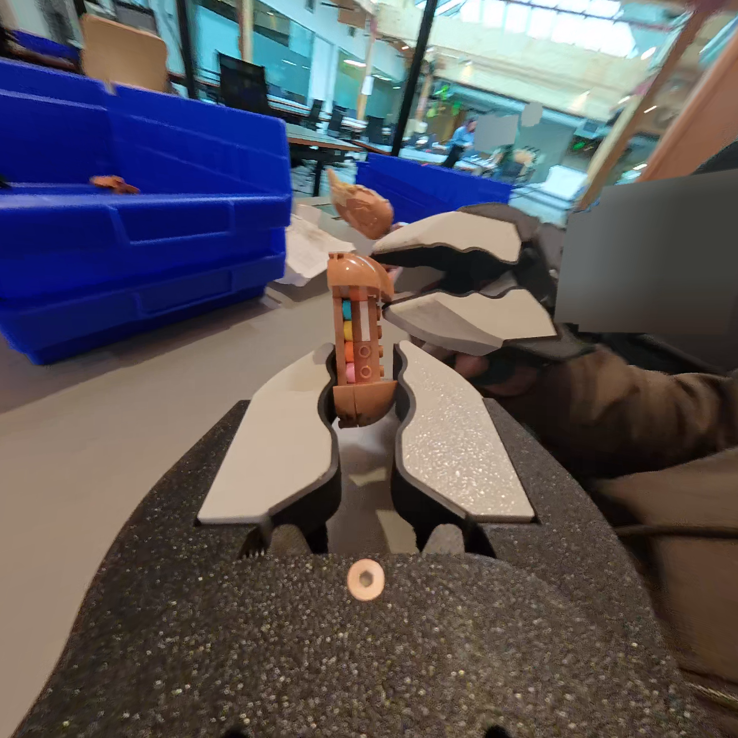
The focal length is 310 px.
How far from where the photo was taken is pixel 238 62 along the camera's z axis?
247.5 cm

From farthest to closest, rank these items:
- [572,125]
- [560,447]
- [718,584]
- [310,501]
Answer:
[572,125]
[560,447]
[718,584]
[310,501]

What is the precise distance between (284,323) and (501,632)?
0.948 feet

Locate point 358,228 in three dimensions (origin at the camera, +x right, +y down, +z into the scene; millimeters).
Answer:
(-14, -183, 403)

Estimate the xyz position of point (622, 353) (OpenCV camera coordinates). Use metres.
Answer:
(0.535, -0.032, 0.654)

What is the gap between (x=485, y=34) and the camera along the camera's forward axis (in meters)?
4.862

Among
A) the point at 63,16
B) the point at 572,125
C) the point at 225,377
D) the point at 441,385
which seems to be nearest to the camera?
the point at 441,385

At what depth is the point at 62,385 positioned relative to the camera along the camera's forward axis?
193 mm

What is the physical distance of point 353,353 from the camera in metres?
0.114

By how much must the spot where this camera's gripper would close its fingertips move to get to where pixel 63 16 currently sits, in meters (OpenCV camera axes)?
(-2.193, -2.527, 2.083)

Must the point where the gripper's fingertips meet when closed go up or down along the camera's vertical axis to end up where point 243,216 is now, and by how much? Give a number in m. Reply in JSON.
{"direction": "up", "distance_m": 0.108}

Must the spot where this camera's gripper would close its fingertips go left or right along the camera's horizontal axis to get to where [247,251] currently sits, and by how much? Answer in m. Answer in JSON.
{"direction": "left", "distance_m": 0.104}

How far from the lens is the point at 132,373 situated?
21.3 centimetres

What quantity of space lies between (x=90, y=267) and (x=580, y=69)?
710.8 cm

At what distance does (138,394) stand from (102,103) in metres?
0.377

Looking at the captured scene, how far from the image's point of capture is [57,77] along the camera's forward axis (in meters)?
0.315

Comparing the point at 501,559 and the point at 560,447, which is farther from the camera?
the point at 560,447

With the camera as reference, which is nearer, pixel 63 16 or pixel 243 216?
pixel 243 216

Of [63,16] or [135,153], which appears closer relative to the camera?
[135,153]

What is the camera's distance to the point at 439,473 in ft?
0.234

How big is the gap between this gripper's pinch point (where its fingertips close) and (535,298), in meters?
0.104

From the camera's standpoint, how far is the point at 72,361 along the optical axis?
8.18 inches

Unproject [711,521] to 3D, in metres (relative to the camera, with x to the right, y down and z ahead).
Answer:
(0.177, 0.079, 0.160)

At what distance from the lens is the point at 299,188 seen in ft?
12.546

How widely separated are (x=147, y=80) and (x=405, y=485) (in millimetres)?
2266

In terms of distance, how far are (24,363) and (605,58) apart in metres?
7.205
